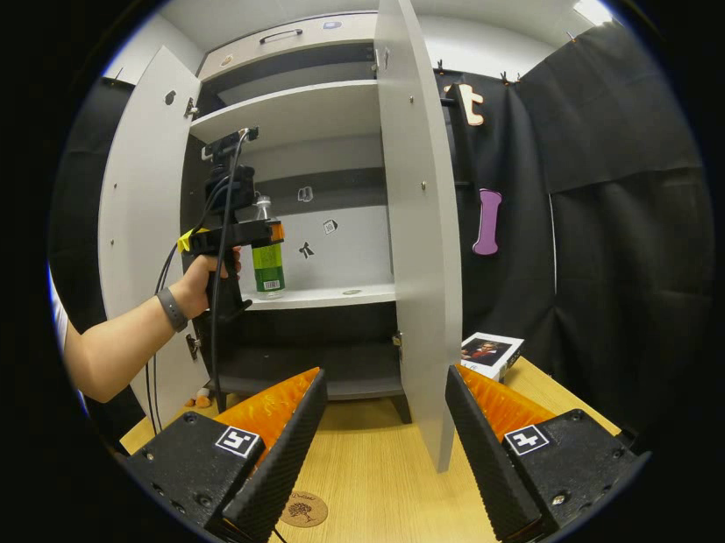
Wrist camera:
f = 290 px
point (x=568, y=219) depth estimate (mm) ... 956
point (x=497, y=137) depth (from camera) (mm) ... 1009
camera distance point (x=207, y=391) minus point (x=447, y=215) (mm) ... 461
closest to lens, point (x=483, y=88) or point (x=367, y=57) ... point (x=367, y=57)
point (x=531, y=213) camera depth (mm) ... 1051
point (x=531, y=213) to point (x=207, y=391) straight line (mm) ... 1460
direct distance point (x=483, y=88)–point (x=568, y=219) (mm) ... 857
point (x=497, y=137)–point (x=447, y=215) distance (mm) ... 1168
